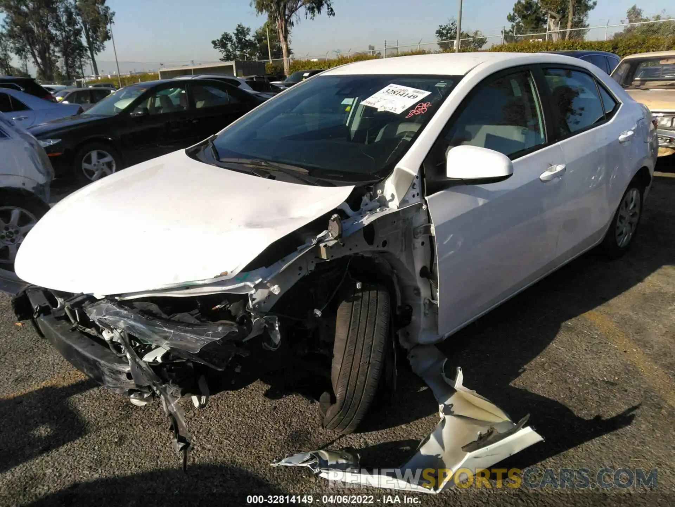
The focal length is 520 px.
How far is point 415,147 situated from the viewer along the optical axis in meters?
2.50

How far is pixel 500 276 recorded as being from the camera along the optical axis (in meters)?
2.92

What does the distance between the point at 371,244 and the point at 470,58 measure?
1478 mm

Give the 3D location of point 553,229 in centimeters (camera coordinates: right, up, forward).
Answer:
(133, 15, 320)

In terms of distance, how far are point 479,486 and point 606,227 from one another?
2.56 meters

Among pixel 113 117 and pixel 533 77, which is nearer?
pixel 533 77

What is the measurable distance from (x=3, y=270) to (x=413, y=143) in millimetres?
2519

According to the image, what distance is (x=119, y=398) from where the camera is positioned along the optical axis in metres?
2.77

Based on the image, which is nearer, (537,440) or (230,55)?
(537,440)

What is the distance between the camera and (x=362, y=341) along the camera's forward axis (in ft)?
7.50

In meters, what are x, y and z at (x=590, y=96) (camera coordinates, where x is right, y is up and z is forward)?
(1.81, 1.12, 3.72)

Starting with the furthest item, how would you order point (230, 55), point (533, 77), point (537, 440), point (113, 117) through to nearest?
point (230, 55)
point (113, 117)
point (533, 77)
point (537, 440)

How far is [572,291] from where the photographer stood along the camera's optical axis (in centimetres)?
388

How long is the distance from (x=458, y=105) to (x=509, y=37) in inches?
1153

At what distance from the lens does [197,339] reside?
6.29ft

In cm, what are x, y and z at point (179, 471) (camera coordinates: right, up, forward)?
(-69, -96, 229)

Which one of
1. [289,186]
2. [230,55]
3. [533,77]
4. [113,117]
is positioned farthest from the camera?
[230,55]

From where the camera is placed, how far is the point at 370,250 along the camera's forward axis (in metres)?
2.31

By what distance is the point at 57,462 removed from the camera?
2348 millimetres

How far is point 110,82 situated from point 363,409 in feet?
170

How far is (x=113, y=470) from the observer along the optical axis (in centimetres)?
229

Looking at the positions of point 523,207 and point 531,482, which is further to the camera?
point 523,207

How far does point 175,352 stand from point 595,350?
2468mm
